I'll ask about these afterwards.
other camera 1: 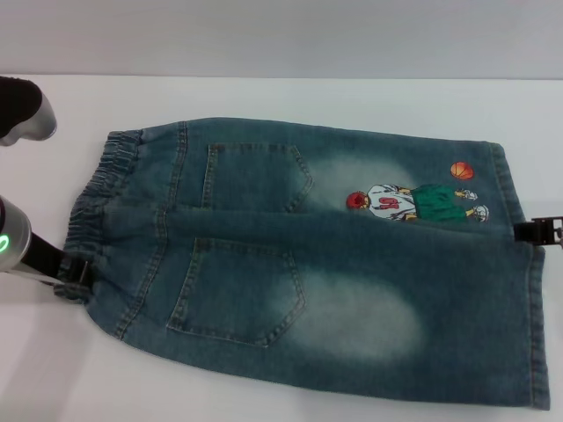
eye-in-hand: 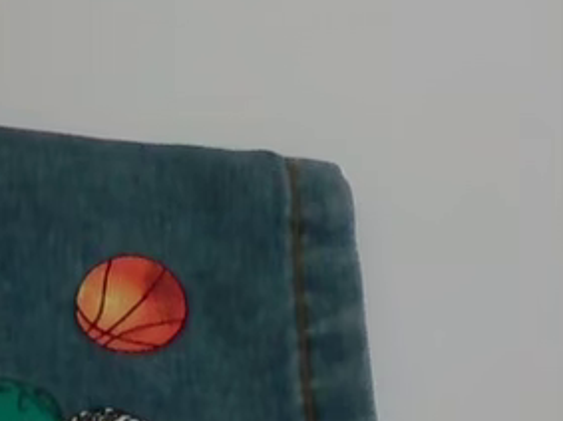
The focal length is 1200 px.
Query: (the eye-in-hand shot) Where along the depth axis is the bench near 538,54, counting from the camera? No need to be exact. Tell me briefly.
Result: 36 cm, roughly.
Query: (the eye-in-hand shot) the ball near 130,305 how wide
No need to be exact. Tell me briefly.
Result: Looks like 3 cm.
